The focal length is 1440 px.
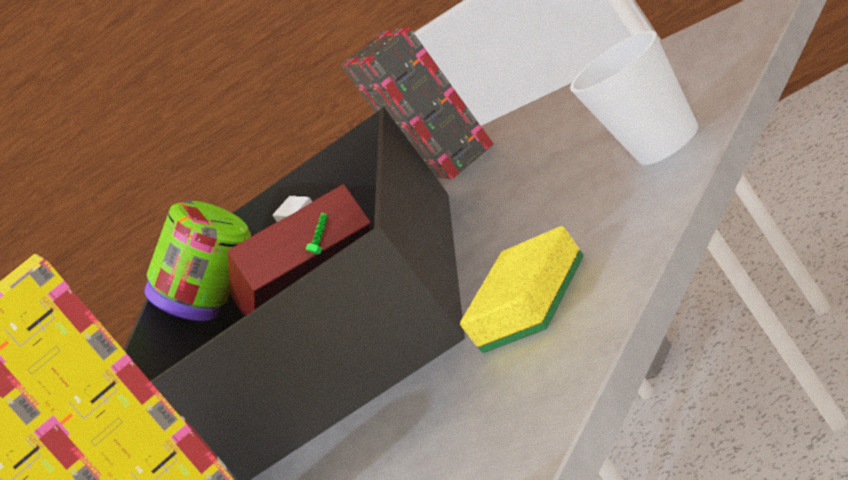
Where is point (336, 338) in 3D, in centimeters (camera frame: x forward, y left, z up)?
(118.3, 7.2, -8.1)

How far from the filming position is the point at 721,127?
1.22 metres

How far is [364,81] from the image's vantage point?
5.280 feet

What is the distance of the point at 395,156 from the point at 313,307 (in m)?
0.28

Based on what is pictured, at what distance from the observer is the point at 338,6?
3766 mm

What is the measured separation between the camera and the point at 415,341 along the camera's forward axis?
1185 millimetres

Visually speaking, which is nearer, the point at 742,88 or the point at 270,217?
the point at 742,88

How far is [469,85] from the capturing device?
2596mm

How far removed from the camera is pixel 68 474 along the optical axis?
32.25 inches

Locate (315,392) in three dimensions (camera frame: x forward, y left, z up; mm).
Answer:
(1198, 90, -127)

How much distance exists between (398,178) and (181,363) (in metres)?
0.29

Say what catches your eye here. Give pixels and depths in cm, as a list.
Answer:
- sponge (522, 290): 110.1 cm
- jar (194, 260): 142.9 cm

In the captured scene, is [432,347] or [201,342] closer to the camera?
[432,347]

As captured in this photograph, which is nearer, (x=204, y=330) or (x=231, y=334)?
(x=231, y=334)

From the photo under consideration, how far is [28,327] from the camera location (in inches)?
31.73

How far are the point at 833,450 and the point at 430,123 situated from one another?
1.06 metres

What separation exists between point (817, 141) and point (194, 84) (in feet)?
5.48

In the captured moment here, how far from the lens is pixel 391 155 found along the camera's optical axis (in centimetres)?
139.4
